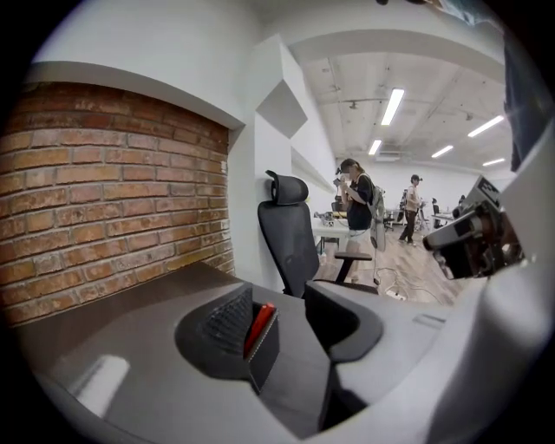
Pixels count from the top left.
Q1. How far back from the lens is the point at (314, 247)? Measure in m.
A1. 0.834

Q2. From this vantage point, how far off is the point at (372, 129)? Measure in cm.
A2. 287.7

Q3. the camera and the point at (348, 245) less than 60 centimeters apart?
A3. no

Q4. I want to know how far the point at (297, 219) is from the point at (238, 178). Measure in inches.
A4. 15.1

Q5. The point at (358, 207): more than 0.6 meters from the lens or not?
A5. yes

